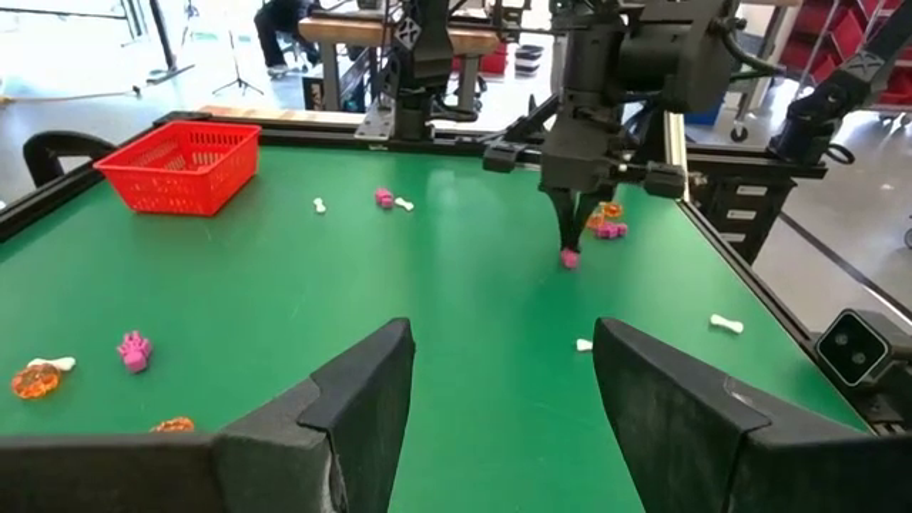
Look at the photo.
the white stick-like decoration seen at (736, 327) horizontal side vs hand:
right
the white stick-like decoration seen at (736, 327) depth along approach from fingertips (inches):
10.0
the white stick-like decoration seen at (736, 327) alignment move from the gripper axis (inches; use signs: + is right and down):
8.8, 5.2
